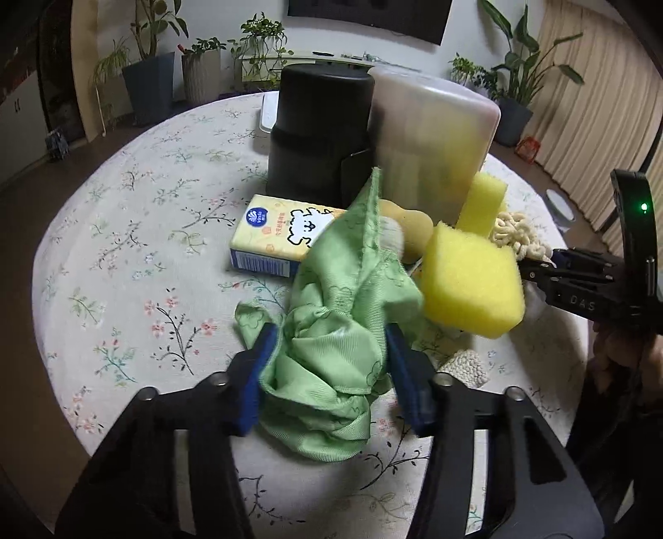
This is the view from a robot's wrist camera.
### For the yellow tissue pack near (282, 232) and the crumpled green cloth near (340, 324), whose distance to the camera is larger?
yellow tissue pack

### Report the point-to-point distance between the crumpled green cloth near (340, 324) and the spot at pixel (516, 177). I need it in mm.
466

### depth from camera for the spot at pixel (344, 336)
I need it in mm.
92

